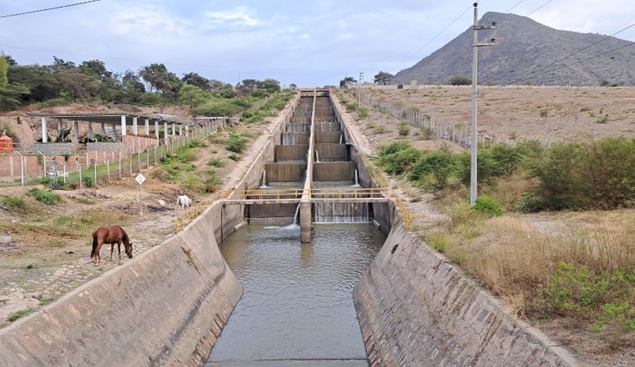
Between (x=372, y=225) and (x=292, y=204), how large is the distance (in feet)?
19.0

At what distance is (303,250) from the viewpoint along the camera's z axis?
25.4 metres

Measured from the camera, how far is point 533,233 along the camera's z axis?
1192cm

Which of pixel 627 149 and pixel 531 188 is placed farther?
pixel 531 188

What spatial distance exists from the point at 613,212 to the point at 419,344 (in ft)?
27.7

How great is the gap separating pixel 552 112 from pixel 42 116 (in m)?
51.9

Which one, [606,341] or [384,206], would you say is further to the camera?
[384,206]

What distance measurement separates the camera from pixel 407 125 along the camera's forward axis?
5509 centimetres

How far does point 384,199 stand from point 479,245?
15.3 m

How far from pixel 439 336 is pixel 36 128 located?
175 ft

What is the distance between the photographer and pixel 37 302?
31.8 ft

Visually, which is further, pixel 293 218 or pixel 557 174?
pixel 293 218

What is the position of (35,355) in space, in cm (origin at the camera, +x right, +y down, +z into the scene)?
(-479, 292, 804)

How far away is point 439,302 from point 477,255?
141 centimetres

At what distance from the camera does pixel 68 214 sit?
20.0m

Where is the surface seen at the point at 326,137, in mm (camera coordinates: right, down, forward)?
(1101, -5681, 59062)

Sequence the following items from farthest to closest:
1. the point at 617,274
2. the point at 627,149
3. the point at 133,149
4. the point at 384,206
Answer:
the point at 133,149
the point at 384,206
the point at 627,149
the point at 617,274

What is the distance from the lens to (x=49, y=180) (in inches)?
944

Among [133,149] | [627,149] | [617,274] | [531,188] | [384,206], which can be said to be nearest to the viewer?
[617,274]

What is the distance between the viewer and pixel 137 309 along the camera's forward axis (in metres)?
11.7

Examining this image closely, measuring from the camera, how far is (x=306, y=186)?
3359cm

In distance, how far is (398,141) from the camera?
44438mm

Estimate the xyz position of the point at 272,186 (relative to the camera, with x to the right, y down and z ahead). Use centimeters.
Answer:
(-425, 30, 4491)
